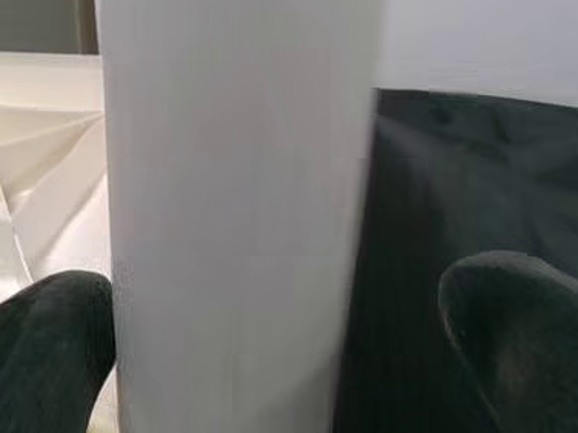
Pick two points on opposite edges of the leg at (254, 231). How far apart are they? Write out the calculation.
Real size ≈ 3.0 cm
Opposite edges: (112, 231), (358, 231)
Size in pixels = 358 − 112 = 246 px
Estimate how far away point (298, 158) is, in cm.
6.5
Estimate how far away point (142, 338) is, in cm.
7.9
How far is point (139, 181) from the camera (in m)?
0.07
